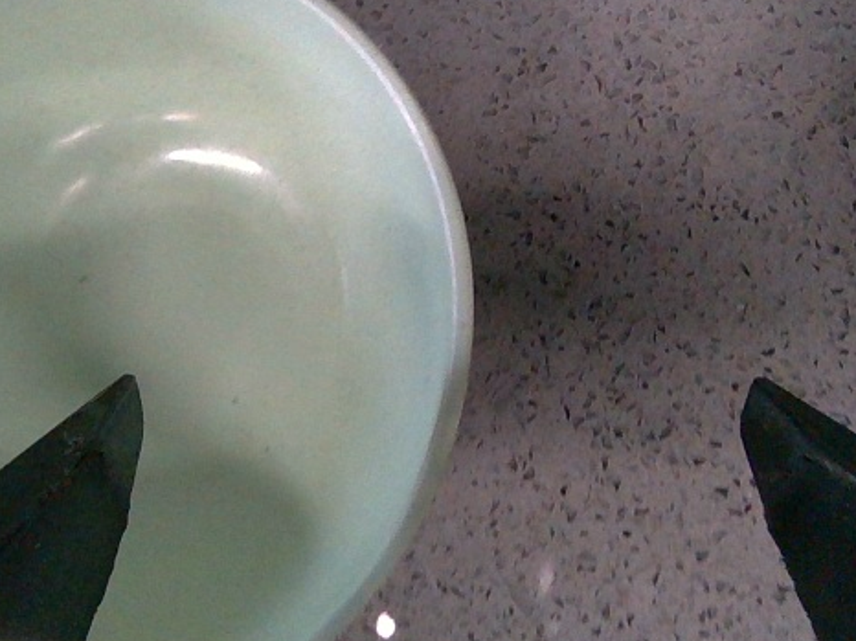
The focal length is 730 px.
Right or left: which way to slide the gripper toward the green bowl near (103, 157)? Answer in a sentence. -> To grasp the green bowl, the jaws have to slide left.
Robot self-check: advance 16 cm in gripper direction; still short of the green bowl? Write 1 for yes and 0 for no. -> 0
